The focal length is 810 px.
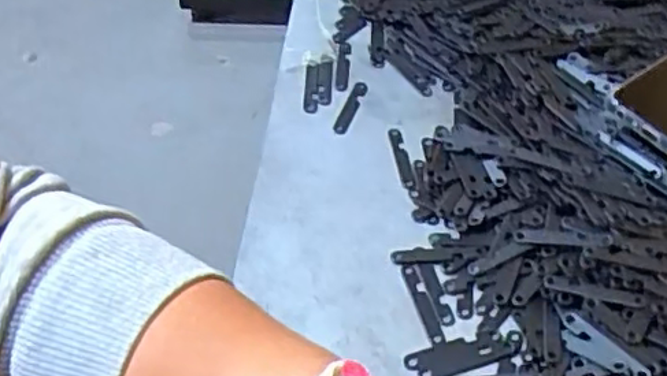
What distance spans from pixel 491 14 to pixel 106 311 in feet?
1.246

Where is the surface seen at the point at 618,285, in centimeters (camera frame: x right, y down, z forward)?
(14.7, 5.0, 41.1)

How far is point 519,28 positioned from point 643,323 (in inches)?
9.69

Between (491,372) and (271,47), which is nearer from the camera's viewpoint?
(491,372)

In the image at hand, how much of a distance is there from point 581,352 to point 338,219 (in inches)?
6.04

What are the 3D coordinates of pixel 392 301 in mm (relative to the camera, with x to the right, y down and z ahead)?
(31, 59, 422)

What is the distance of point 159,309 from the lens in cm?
30.1

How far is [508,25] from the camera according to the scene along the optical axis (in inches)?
22.37

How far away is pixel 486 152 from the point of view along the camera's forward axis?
19.29 inches

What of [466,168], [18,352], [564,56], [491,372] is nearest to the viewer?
[18,352]

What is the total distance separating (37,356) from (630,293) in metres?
0.280

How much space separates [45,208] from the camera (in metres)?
0.334

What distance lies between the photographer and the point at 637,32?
546mm

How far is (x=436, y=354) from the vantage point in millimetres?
402

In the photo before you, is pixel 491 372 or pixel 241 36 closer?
pixel 491 372

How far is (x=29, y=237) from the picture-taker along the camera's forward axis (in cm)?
32.0

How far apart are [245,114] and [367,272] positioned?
1384 millimetres

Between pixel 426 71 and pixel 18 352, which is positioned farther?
pixel 426 71

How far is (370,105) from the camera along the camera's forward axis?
53.6cm

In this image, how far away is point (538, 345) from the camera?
400 millimetres

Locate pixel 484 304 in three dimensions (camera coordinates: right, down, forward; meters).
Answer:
(0.079, 0.061, 0.422)

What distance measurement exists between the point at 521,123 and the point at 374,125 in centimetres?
9.3

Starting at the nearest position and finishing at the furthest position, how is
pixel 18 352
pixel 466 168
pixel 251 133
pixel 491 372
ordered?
pixel 18 352
pixel 491 372
pixel 466 168
pixel 251 133
